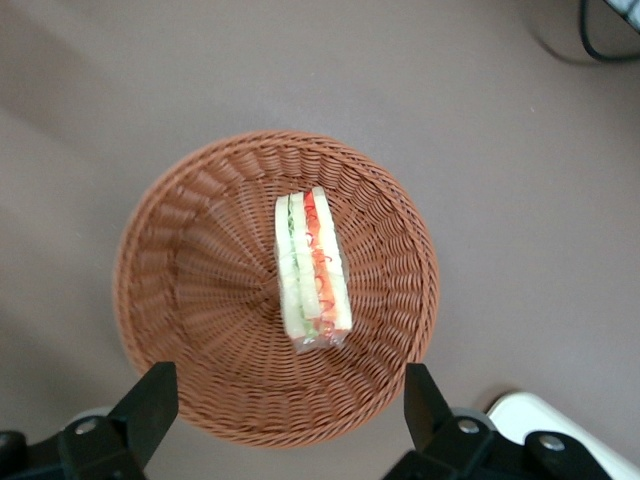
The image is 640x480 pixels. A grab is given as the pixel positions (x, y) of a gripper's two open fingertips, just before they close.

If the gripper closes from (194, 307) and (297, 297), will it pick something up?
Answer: No

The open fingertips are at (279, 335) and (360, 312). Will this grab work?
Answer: Yes

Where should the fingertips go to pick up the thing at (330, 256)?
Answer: [[267, 294], [355, 275]]

